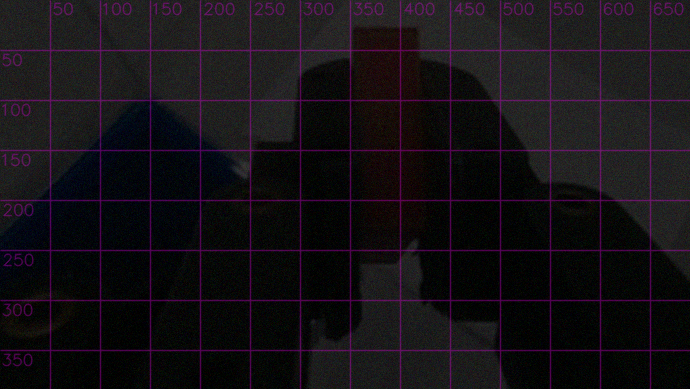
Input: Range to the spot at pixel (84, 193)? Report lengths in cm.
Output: Roughly 17.8 centimetres.
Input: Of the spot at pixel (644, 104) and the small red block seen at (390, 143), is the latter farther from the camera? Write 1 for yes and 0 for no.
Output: 0
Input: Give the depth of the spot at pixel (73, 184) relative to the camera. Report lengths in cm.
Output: Its depth is about 17.6 centimetres.
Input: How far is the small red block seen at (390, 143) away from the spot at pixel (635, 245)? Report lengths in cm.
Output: About 4.6 centimetres apart.
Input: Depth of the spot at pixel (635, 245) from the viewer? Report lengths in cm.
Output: It's 7.2 centimetres away.
